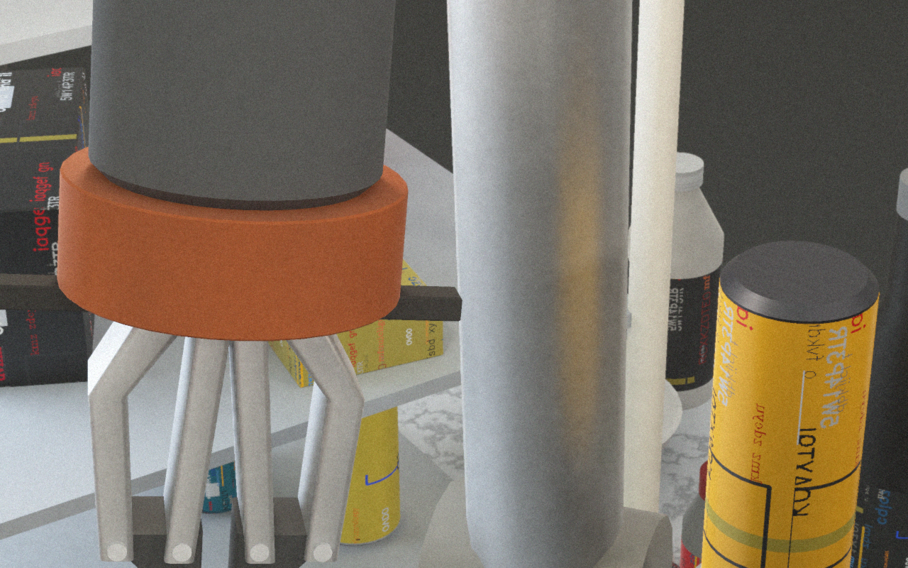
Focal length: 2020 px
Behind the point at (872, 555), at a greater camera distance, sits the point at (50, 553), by 0.18 meters.
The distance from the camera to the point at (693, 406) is 1.33 meters.
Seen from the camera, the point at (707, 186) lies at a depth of 3.34 meters.
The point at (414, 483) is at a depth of 1.24 meters.
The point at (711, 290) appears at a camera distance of 1.29 meters.
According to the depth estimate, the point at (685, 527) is 1.08 meters from the camera.
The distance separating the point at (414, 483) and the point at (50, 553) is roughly 0.22 meters.
